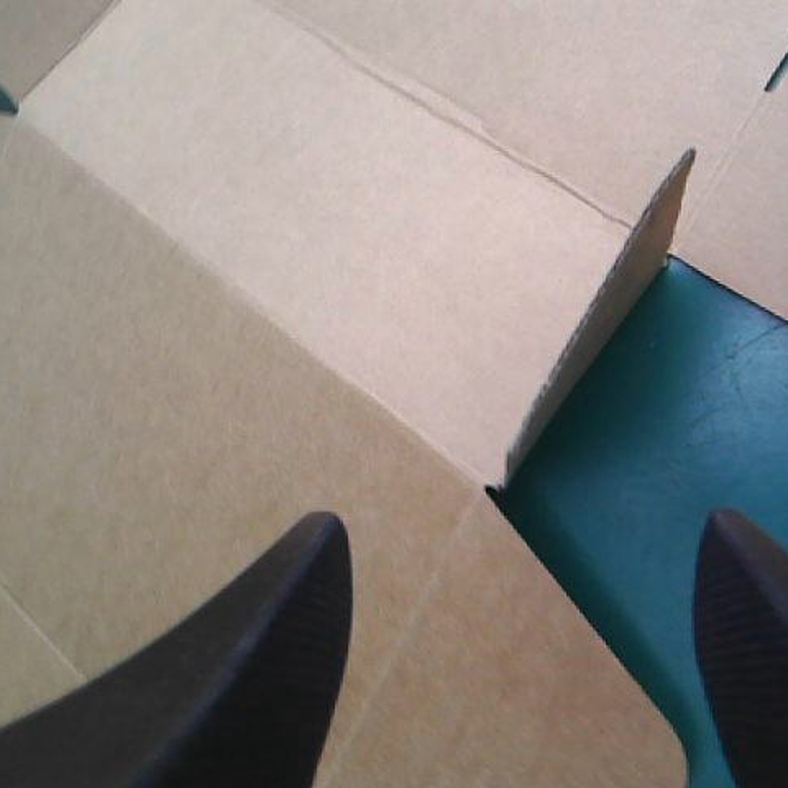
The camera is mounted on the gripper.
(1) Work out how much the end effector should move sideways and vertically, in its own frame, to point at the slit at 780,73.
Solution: The gripper should go 8.8 centimetres right and 6.5 centimetres up.
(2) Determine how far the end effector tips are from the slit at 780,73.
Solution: That's about 21.4 centimetres.
